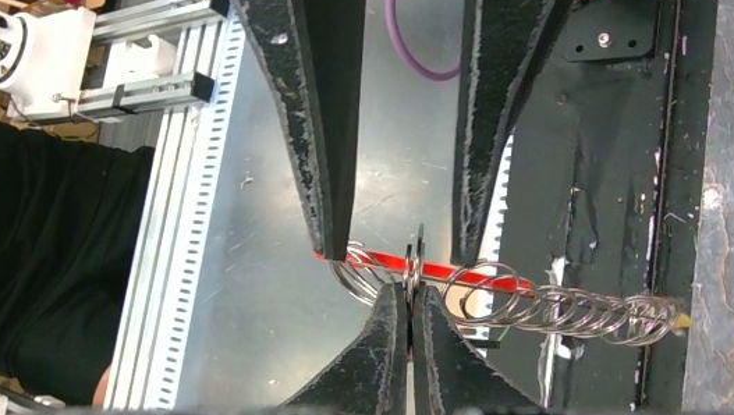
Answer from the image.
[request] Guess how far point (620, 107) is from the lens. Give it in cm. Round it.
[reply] 43 centimeters
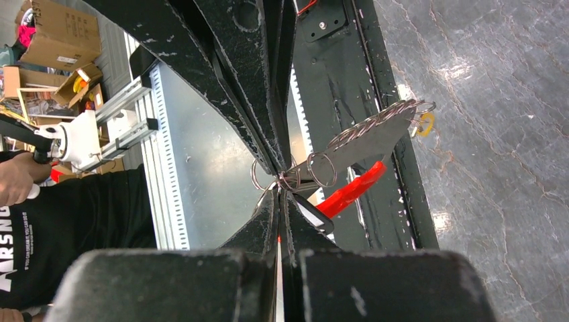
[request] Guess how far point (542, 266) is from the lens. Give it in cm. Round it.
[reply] 31 centimeters
